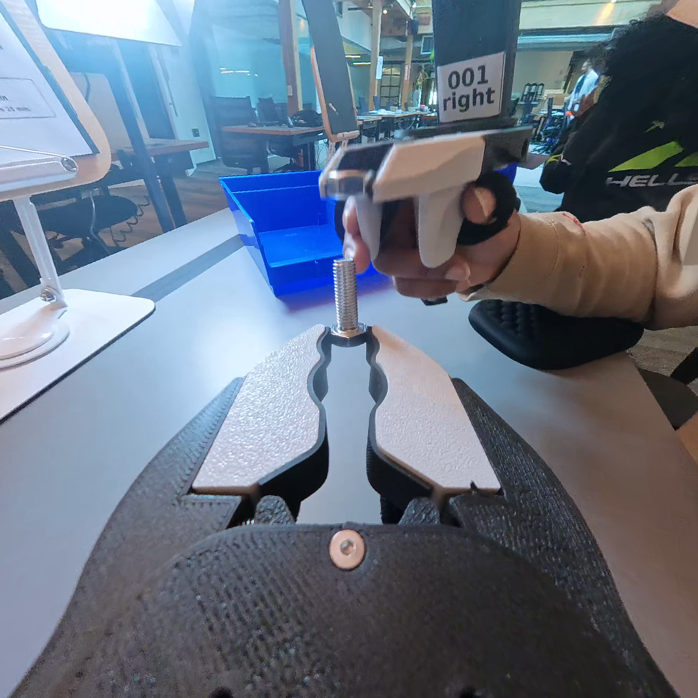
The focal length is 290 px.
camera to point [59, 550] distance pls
6.8in
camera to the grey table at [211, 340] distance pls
13.0in
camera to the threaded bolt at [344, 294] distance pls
4.9in
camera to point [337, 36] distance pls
38.4in
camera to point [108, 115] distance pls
66.5in
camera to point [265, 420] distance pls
3.1in
